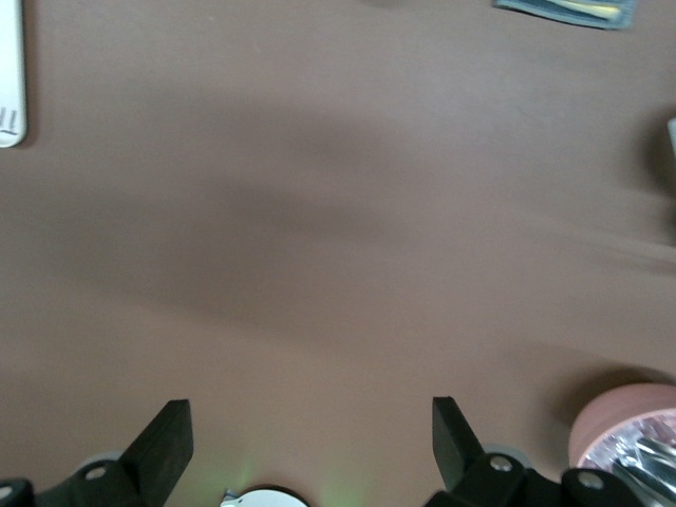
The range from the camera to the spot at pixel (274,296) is 20.9 in.
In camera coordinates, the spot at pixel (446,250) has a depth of 18.9 in.
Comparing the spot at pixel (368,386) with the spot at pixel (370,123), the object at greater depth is the spot at pixel (368,386).
